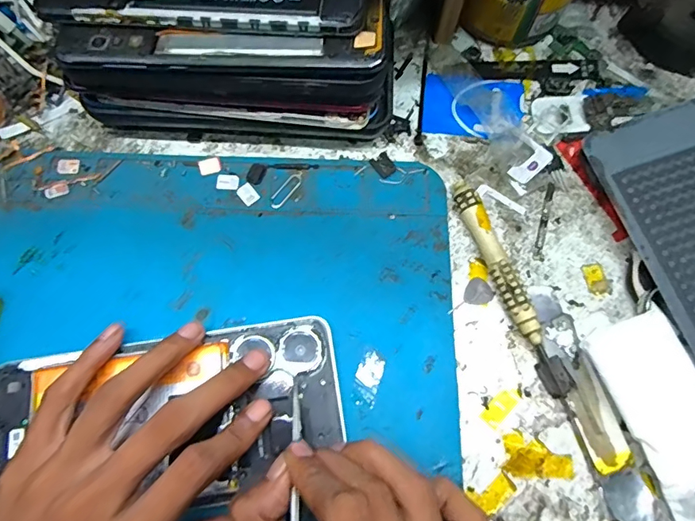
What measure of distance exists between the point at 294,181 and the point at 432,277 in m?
0.095

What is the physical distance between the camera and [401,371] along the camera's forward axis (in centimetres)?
24.4

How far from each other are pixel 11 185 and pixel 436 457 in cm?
27.8

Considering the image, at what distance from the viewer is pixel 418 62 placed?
30.0cm

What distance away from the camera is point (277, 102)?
23.9 cm

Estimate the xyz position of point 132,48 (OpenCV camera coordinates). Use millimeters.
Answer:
(-101, -99, 216)

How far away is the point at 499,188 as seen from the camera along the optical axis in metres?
0.278

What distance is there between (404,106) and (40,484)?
10.31 inches

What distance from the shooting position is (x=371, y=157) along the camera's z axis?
27.9cm

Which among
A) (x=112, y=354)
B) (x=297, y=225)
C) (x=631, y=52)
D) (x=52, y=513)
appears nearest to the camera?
(x=52, y=513)

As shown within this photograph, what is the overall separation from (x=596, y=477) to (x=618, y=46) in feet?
0.849

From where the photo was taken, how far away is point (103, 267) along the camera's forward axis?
0.259 m

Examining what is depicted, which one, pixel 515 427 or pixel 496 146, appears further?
pixel 496 146

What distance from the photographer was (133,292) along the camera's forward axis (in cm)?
25.5

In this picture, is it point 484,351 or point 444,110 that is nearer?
point 484,351

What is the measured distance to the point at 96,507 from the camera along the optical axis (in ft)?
0.598

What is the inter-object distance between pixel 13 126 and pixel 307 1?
19.7 centimetres

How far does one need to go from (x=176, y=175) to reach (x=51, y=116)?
0.093 metres

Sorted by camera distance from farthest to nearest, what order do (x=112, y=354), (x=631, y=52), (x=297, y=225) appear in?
(x=631, y=52) → (x=297, y=225) → (x=112, y=354)

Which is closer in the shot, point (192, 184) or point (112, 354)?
point (112, 354)

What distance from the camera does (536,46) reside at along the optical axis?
305 mm

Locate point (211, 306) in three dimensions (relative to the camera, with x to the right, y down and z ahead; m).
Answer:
(-0.072, 0.024, 0.252)

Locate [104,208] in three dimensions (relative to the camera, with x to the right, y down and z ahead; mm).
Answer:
(-140, -30, 269)
